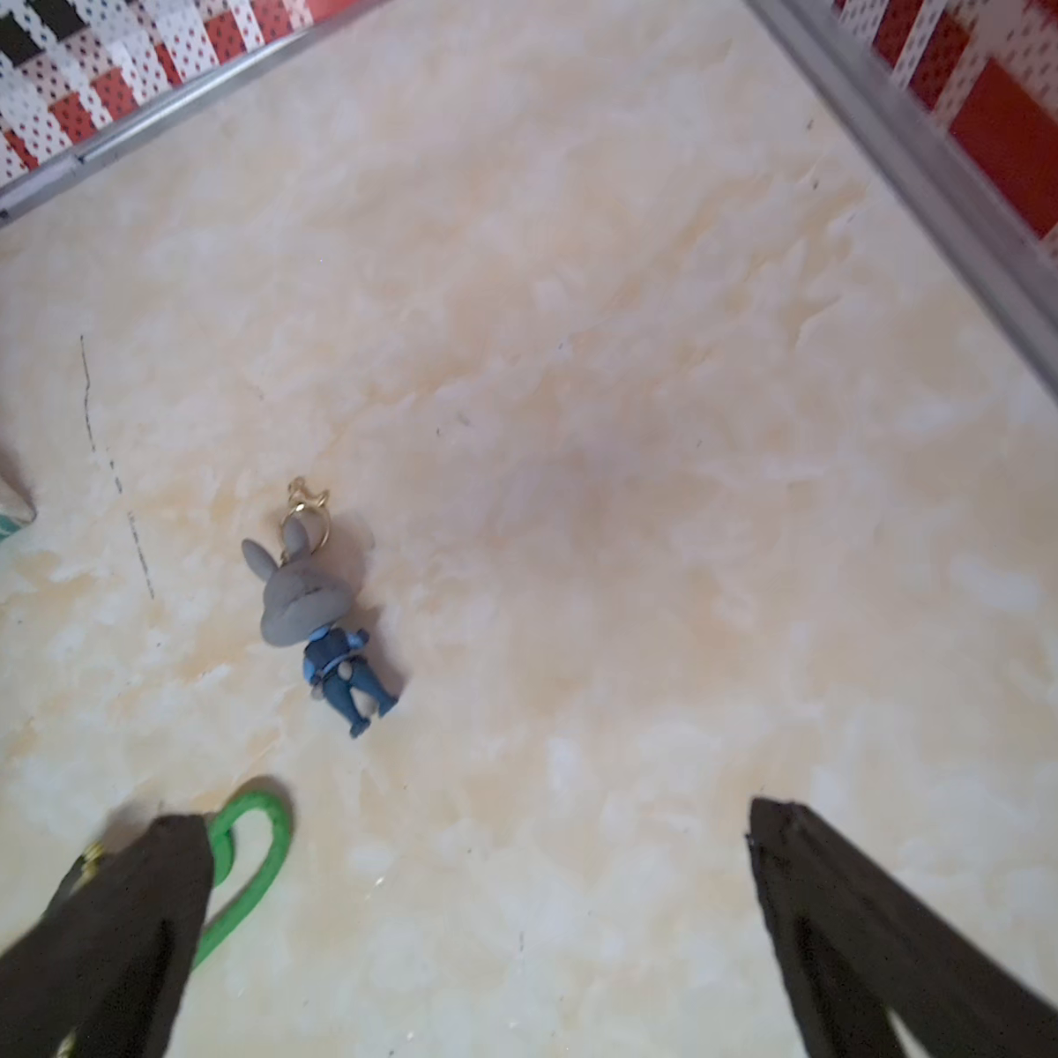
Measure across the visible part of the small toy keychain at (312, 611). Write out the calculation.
Real span ≈ 3.4 cm
Edge pixels: (261, 629), (353, 598)
Span in the image = √((353 − 261)² + (629 − 598)²) = 97 px
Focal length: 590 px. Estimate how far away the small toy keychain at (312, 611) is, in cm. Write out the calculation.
Distance from the camera = focal length × real span ÷ span in the image = 590 × 3.4 ÷ 97 = 20.7 cm
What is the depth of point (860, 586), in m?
0.20
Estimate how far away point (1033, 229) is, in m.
0.26
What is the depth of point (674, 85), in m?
0.27
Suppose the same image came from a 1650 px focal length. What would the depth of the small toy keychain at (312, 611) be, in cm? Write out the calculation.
Distance from the camera = focal length × real span ÷ span in the image = 1650 × 3.4 ÷ 97 = 57.8 cm
